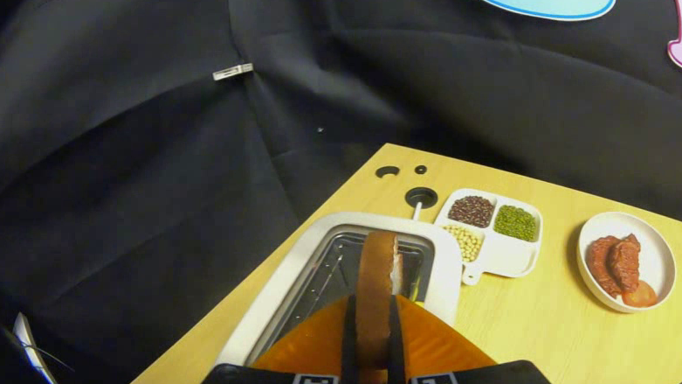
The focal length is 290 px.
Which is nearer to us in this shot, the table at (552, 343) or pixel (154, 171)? It's the table at (552, 343).
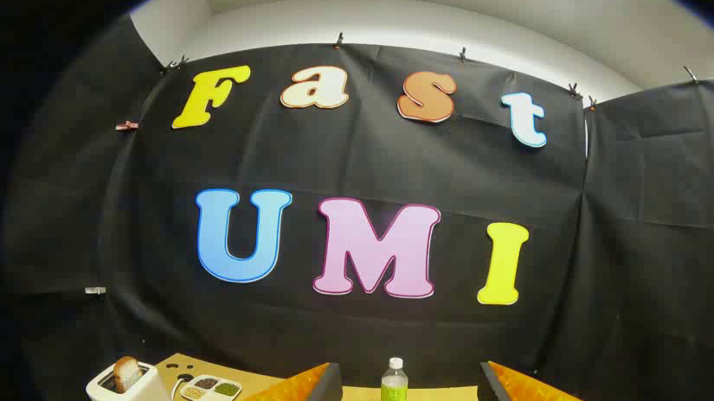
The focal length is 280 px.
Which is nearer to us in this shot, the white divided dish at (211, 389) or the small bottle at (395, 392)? It's the small bottle.
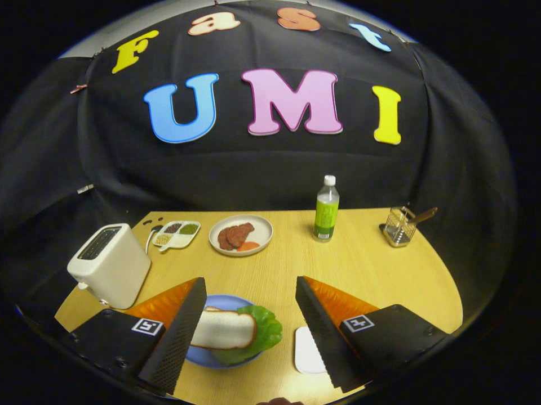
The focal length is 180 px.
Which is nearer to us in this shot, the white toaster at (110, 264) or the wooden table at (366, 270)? It's the white toaster.
